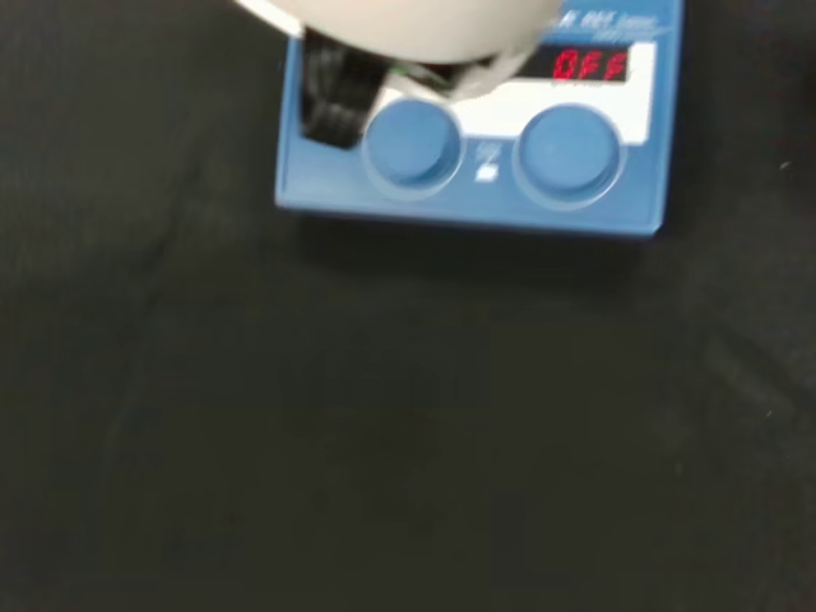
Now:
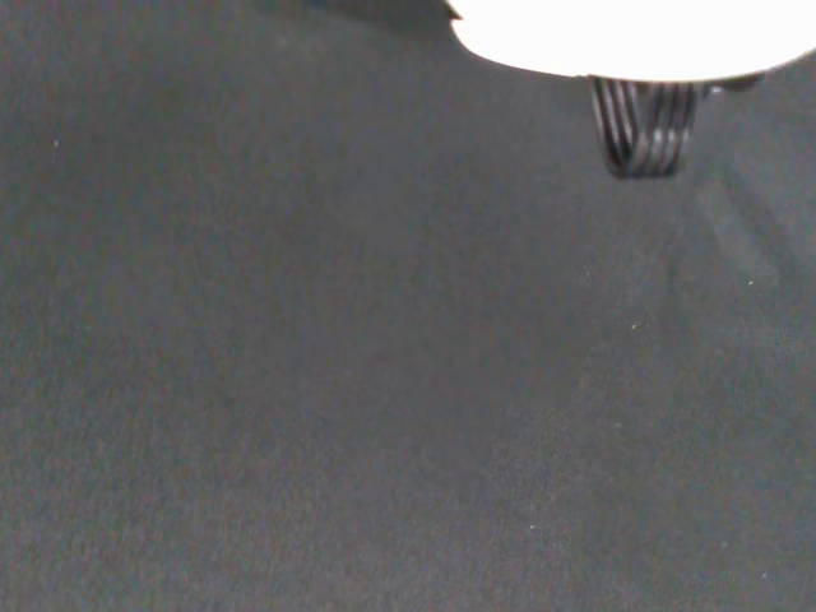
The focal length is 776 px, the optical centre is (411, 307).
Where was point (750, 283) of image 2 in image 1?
[769, 416]
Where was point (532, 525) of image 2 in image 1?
out of view
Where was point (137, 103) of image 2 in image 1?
[260, 368]
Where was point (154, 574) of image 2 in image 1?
out of view
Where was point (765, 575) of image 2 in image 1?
out of view
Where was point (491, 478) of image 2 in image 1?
out of view
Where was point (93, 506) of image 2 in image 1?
out of view
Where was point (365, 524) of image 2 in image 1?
out of view
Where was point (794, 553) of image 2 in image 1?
out of view
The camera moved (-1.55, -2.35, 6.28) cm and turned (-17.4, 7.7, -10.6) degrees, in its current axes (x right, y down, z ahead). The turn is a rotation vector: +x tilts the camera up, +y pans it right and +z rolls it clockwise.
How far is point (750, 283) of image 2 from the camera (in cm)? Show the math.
In image 1: (769, 416)
Lens distortion: small
With the camera's turn undone = (769, 416) rotated by (17.4, -7.7, 10.6) degrees = (644, 231)
Parallax in x = 644 - 750 = -106 px
Pixels from centre = 644 - 411 = 233 px
Depth = (focal length * move right - pixels from centre * move ahead) / parallax = (776 * (-1.55) - 233 * 6.28) / (-106) = (-1202.8 - 1463.24) / (-106) = -2666.04 / (-106) = 25.2 cm
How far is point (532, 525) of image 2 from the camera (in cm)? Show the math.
In image 1: out of view, so can't triangulate
Depth ≈ 23.9 cm
